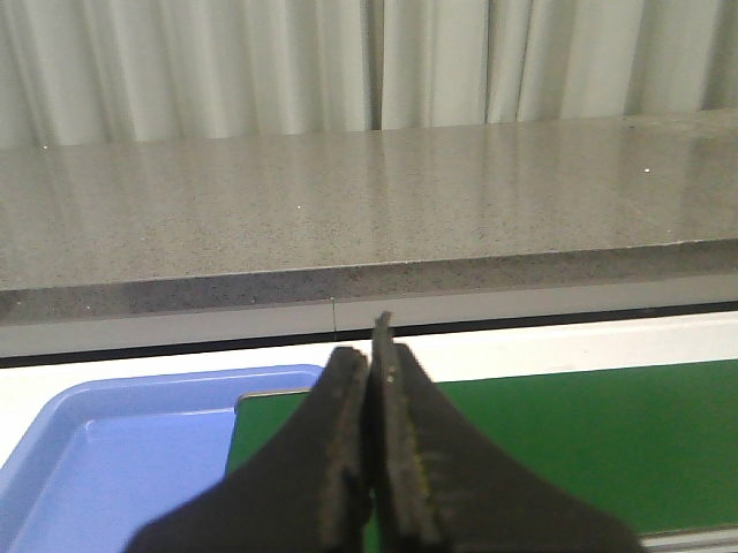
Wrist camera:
Operator: Camera distance of the spot at pixel (156, 58)?
Robot: About 111.6 cm
Operator: Distance, the spot at pixel (382, 499) to the spot at pixel (268, 257)?
Robot: About 55.2 cm
Operator: Where along the depth axis is the spot at pixel (261, 68), counting from the camera?
Robot: About 115.6 cm
Operator: Determine whether the spot at pixel (268, 257) or the spot at pixel (501, 524) is closer to the camera.
Robot: The spot at pixel (501, 524)
Operator: Please estimate how far the spot at pixel (501, 524) lies from the spot at pixel (705, 348).
Robot: About 64.1 cm
Operator: The spot at pixel (705, 348) is how far from the camera?
Robot: About 60.1 cm
Operator: Is the spot at pixel (382, 499) less than 20 cm out from the lens? (Y/N)
Robot: Y
